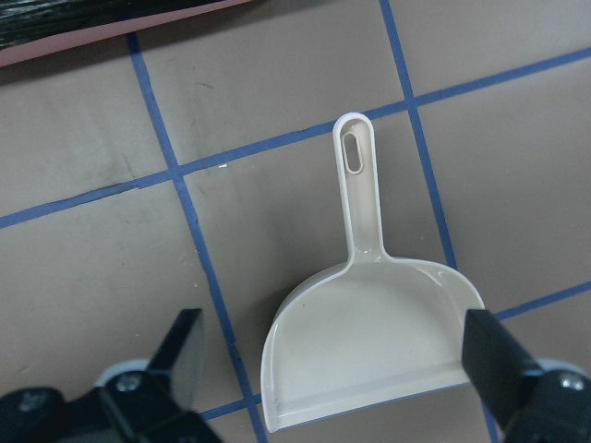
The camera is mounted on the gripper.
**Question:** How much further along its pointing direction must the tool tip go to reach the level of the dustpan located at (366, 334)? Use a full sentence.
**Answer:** The approach depth from the fingertips to the dustpan located at (366, 334) is about 25.8 centimetres.

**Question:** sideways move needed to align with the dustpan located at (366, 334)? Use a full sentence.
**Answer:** To be in line with the dustpan located at (366, 334), the fingertips should slide 4.7 centimetres to the right.

